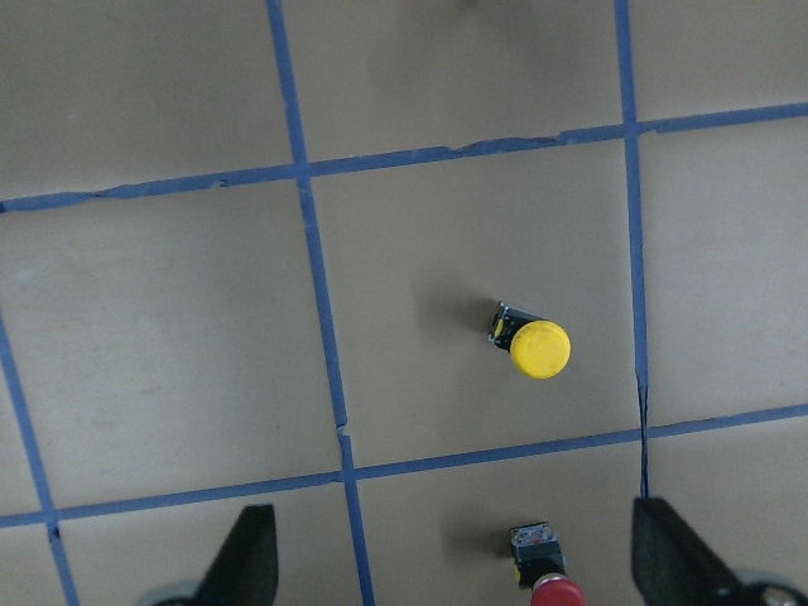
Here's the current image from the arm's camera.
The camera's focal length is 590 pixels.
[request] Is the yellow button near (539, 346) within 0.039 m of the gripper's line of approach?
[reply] no
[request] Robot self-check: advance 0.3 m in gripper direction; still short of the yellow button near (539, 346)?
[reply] no
